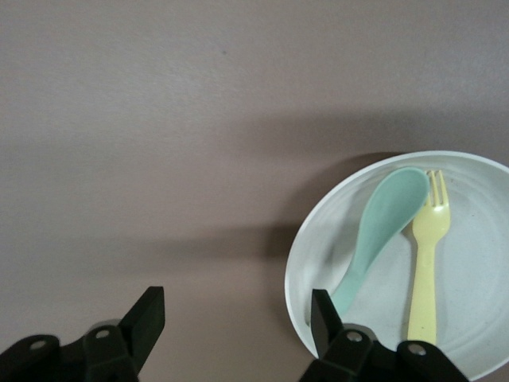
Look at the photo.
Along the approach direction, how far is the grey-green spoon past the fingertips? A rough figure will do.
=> about 7 centimeters
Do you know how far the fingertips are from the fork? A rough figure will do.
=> about 16 centimeters
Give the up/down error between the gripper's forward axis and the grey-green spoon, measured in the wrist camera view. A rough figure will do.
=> 5 centimeters up
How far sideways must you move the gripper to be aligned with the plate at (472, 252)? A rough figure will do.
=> 18 centimeters to the right
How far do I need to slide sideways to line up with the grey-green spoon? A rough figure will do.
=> 11 centimeters to the right
